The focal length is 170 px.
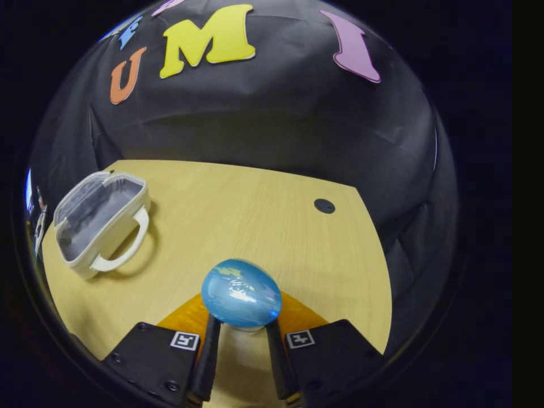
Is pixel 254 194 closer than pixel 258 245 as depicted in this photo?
No

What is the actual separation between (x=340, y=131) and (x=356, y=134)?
0.048m

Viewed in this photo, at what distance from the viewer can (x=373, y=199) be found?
48.2 cm

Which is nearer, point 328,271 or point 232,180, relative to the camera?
point 328,271

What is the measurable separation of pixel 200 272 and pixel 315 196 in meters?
0.327

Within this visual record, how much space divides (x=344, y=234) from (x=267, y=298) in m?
0.297

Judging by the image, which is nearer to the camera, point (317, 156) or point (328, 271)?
point (328, 271)

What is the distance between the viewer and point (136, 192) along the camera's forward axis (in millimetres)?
296

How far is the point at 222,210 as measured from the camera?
350mm

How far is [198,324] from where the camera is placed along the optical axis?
0.230 ft

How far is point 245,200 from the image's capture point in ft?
1.265

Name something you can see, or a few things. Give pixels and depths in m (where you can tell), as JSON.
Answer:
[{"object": "blue cap", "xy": [240, 293], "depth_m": 0.081}, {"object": "suitcase", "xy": [98, 224]}]

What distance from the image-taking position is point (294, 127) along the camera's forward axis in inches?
15.95

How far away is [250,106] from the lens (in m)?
0.382

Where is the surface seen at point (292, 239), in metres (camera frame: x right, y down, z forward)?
(0.038, 0.073, 0.307)

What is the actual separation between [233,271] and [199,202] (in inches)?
12.07

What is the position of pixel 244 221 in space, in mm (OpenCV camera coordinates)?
(-53, 39, 330)

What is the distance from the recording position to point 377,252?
0.990ft
